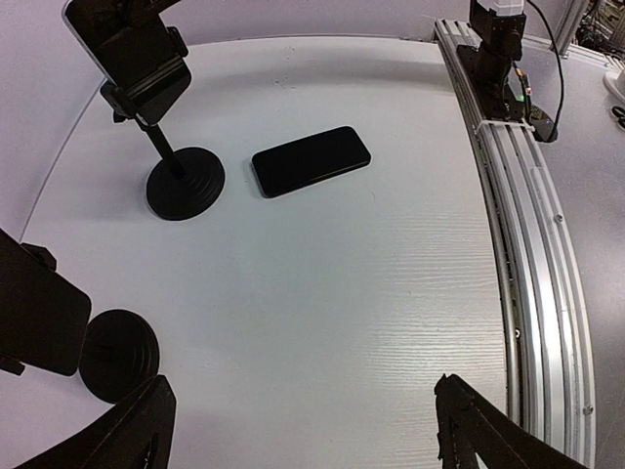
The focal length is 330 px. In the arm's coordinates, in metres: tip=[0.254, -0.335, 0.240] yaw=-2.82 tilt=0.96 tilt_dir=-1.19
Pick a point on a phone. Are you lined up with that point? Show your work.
Phone: at (285, 168)
Spot straight below the gripper: (321, 401)
Error right in the image: about -0.040 m
Error up in the image: about 0.275 m
Image right, in the arm's axes = (cos(yaw), sin(yaw)) = (cos(-2.82), sin(-2.82)) = (-0.949, -0.316)
Image up, in the arm's axes = (-sin(yaw), cos(yaw)) = (0.316, -0.949)
Move = error right * image right + error up * image up = -0.040 * (-0.949, -0.316) + 0.275 * (0.316, -0.949) = (0.125, -0.248) m
New position = tip + move = (0.254, -0.335) + (0.125, -0.248) = (0.379, -0.583) m
Distance to move = sqrt(0.125^2 + (-0.248)^2) = 0.278 m
Lined up (within 0.02 m)? 0.278 >= 0.02, so no
